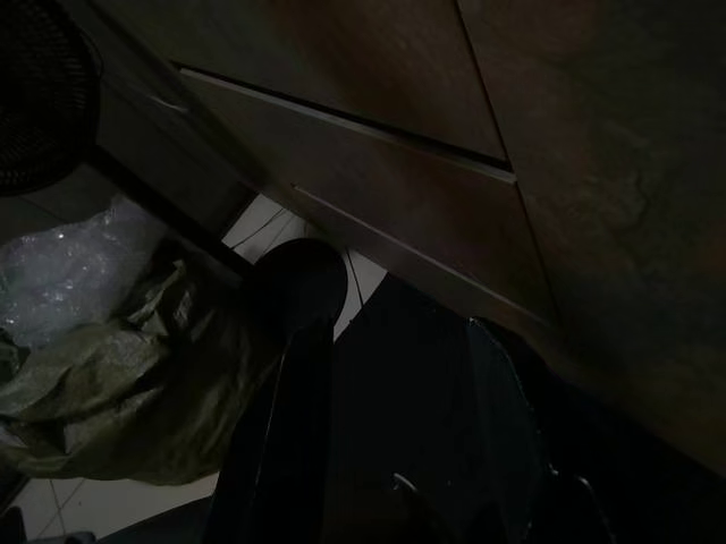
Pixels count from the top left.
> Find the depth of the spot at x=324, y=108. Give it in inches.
13.6
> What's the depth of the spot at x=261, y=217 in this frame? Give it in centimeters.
128.6
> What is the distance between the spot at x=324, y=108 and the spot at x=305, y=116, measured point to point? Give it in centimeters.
5.2
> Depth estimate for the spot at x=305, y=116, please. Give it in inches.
15.5
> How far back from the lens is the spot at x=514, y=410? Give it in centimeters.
8.1
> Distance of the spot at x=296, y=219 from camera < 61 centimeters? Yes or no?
No.
